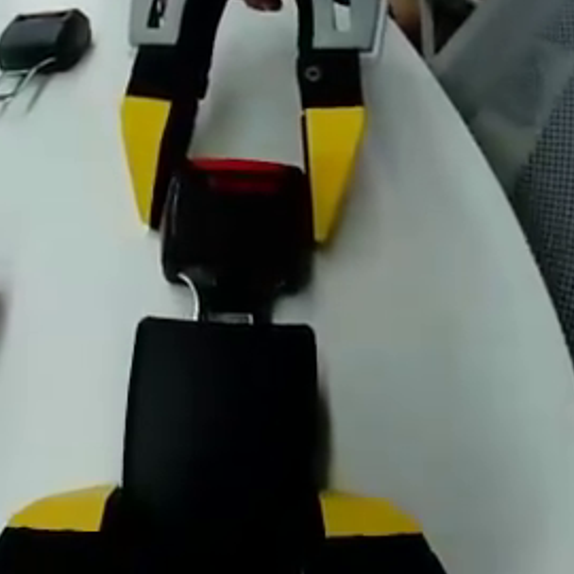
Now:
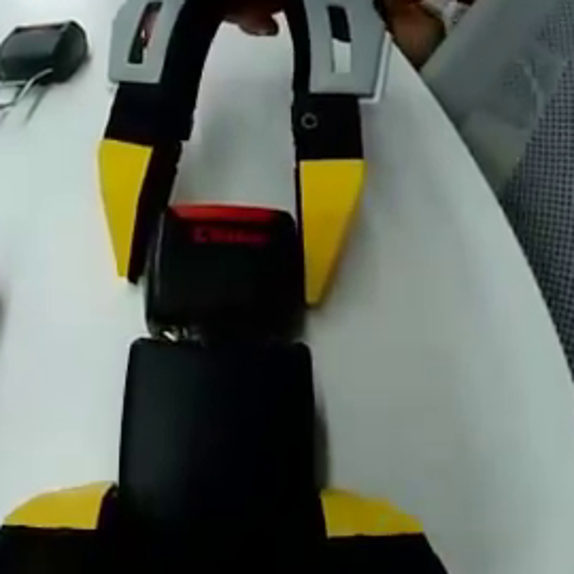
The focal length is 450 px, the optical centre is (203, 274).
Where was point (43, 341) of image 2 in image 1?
[46, 340]
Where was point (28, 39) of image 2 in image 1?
[30, 27]
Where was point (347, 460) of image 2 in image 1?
[351, 463]
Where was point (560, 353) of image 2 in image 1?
[565, 357]
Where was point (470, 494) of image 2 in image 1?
[473, 498]
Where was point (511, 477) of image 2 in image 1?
[513, 481]
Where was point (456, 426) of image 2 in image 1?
[460, 429]
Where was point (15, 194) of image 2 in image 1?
[17, 187]
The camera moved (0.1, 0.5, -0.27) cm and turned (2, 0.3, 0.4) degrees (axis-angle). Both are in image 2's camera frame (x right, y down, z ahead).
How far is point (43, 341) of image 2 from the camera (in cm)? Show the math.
Match in image 1: (46, 340)
Lens distortion: too large to triangulate
Depth: about 15.0 cm
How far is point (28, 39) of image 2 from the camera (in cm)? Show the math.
Match in image 1: (30, 27)
Lens distortion: too large to triangulate
Depth: about 23.1 cm
